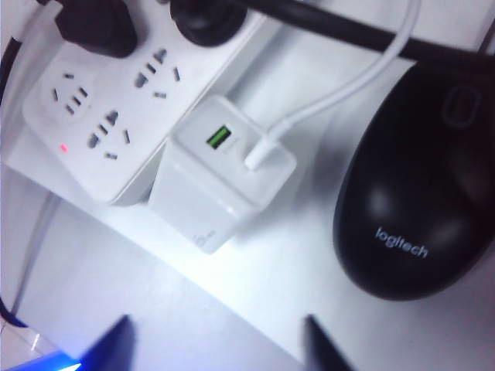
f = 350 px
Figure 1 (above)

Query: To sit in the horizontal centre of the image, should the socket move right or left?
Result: right
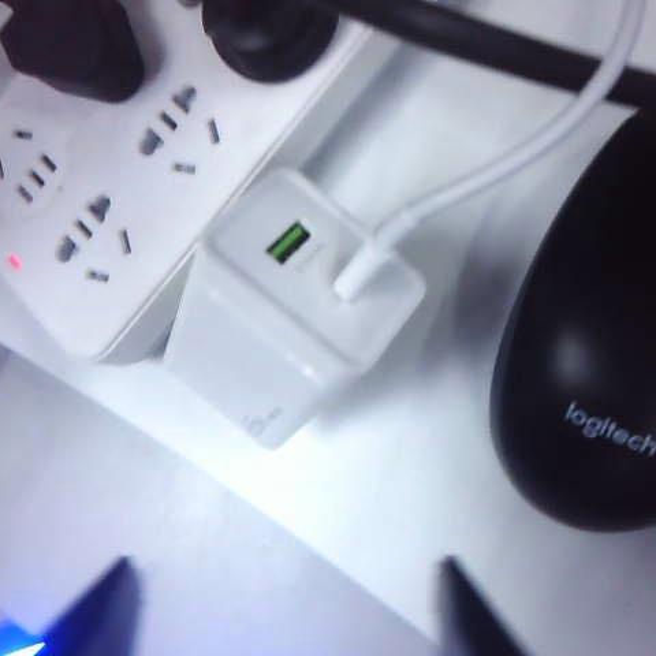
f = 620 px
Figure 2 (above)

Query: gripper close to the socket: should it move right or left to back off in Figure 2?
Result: right
